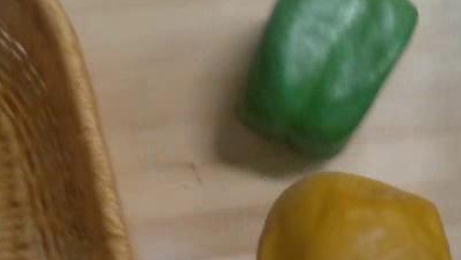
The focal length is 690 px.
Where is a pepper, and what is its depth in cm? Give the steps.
Pixel: (338, 32)
Edge pixels: (265, 29), (380, 86)
Span in the image = √((380 − 265)² + (86 − 29)²) = 128 px
Physical span ≈ 5.6 cm
Distance from the camera = focal length × physical span ÷ span in the image = 690 × 5.6 ÷ 128 = 30.2 cm
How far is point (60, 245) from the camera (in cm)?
32.1
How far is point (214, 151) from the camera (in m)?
0.34
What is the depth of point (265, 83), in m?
0.30
